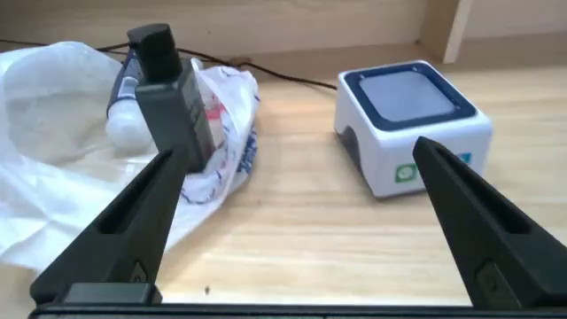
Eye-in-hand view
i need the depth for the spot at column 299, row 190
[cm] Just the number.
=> 27.9
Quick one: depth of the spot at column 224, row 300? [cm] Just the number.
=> 20.7
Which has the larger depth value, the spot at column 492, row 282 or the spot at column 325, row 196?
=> spot at column 325, row 196
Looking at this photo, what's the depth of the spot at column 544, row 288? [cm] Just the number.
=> 6.3
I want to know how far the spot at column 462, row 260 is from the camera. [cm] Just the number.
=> 9.0
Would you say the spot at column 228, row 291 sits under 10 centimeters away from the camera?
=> no
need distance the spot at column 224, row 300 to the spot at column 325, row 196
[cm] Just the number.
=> 12.3
